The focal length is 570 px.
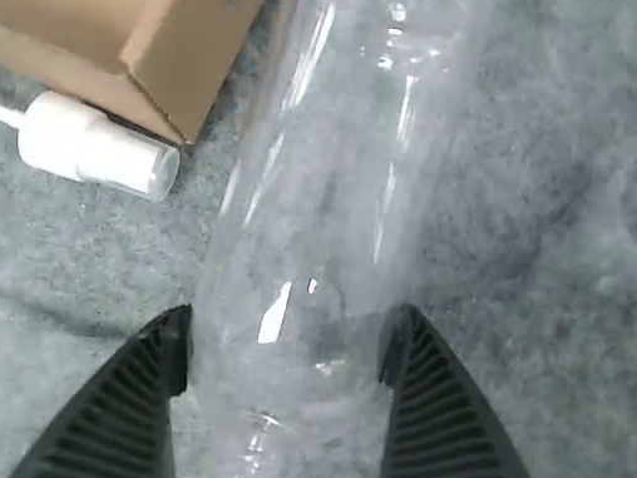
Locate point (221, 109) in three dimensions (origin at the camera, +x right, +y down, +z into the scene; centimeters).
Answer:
(-3.0, -4.0, 17.6)

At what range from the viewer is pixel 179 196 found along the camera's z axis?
0.17 metres

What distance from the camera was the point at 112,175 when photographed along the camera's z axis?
0.524ft

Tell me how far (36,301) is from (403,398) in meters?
0.13

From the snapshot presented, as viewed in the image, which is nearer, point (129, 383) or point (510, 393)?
point (129, 383)

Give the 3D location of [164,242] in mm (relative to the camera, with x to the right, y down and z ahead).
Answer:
(-48, 1, 175)

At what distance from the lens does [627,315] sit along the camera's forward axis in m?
0.16

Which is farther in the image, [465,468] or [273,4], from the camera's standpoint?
[273,4]

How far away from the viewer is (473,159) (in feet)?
0.56

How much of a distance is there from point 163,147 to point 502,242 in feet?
0.33

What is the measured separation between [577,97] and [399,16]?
63mm

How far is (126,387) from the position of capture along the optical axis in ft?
0.34

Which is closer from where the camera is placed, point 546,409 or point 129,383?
point 129,383

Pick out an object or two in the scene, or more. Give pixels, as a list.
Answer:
- topless clear bottle (329,207)

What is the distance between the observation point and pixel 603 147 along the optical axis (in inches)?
6.55

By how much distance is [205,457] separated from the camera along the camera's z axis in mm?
168

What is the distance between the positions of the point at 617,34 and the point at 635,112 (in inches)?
0.91

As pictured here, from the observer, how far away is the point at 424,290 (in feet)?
0.55
